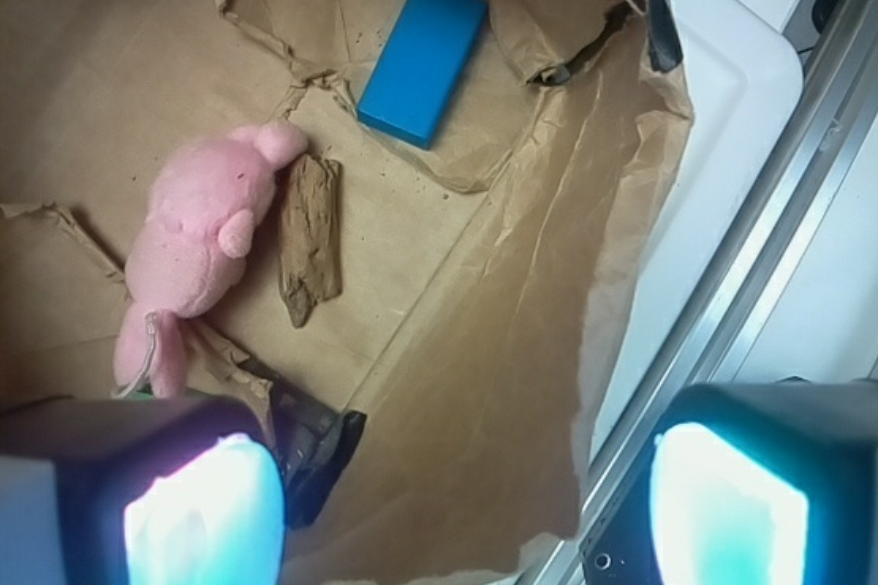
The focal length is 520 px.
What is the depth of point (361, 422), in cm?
20.3
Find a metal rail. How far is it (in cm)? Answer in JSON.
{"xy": [806, 179], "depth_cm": 22.0}
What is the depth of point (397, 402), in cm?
20.2
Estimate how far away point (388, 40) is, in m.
0.197
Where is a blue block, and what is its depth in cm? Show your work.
Pixel: (423, 59)
Edge pixels: (387, 44), (460, 78)
Size in the image = √((460 − 387)² + (78 − 44)²) = 81 px
Real size ≈ 3.0 cm
Depth = focal length × real size ÷ size in the image = 520 × 3.0 ÷ 81 = 19.3 cm
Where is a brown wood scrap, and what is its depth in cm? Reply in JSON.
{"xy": [310, 237], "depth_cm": 19.5}
